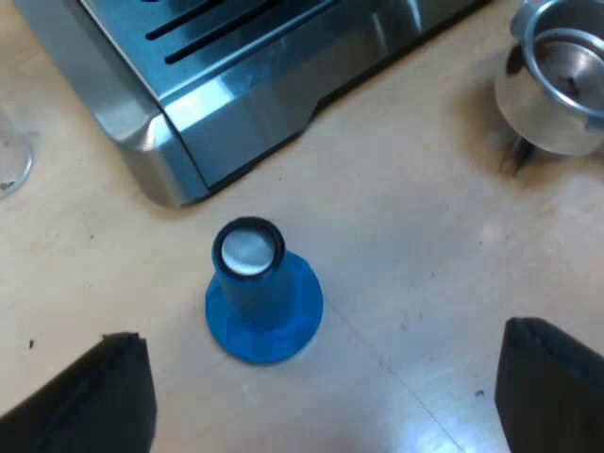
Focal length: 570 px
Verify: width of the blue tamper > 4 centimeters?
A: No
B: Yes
B
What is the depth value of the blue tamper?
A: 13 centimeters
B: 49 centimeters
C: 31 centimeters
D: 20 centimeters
D
